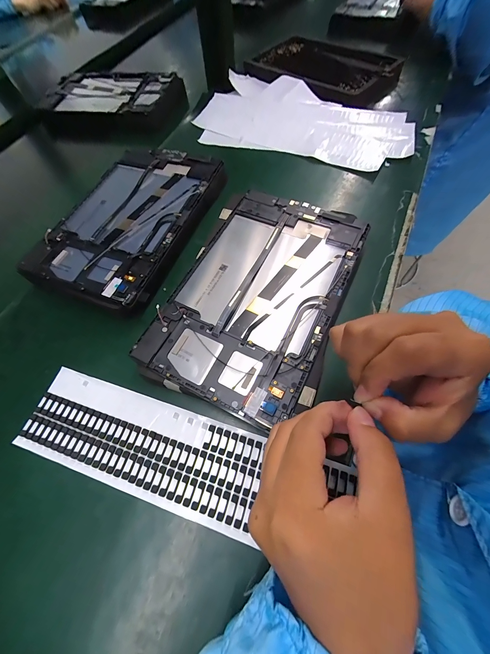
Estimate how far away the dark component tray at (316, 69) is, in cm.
48.1
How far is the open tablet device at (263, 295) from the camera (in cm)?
27.0
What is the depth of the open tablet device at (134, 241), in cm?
32.8
